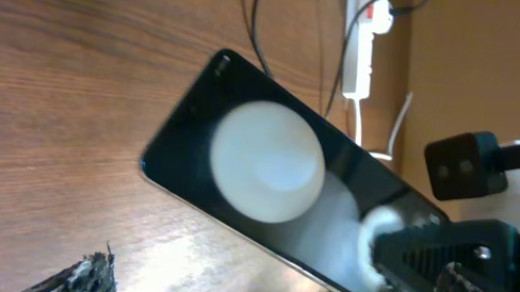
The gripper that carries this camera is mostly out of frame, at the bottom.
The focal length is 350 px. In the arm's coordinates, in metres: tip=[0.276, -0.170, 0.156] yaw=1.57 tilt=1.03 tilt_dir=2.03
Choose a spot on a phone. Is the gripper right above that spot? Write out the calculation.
Phone: pixel (310, 241)
Where the gripper would land: (20, 203)
Gap right in the image ≈ 0.059 m
Gap up in the image ≈ -0.009 m
Image right, in the arm's axes = (cos(yaw), sin(yaw)) = (cos(1.57), sin(1.57)) = (0.001, 1.000)
Image up, in the arm's axes = (-sin(yaw), cos(yaw)) = (-1.000, 0.001)
Move = gap right × image right + gap up × image up = 0.059 × (0.001, 1.000) + (-0.009) × (-1.000, 0.001) = (0.009, 0.059) m
New position = tip + move = (0.276, -0.170) + (0.009, 0.059) = (0.285, -0.111) m
Length of the move = √(0.009² + 0.059²) = 0.060 m
Lined up (within 0.02 m)? 0.060 ≥ 0.02, so no
